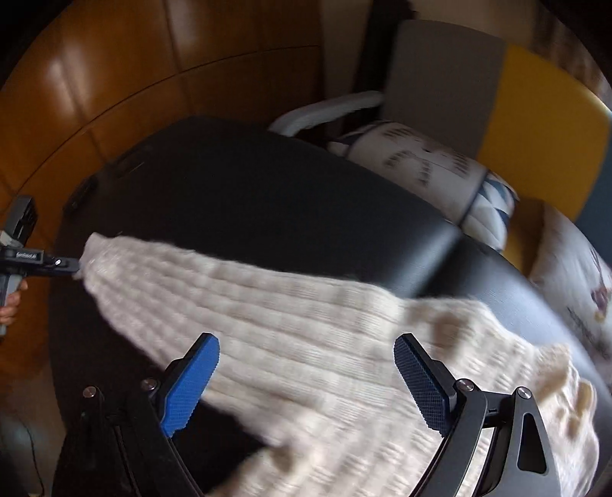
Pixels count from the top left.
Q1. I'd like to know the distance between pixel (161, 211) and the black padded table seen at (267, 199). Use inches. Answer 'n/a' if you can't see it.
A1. 5.9 inches

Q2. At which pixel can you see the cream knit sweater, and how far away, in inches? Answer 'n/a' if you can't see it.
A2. (344, 344), 5.8 inches

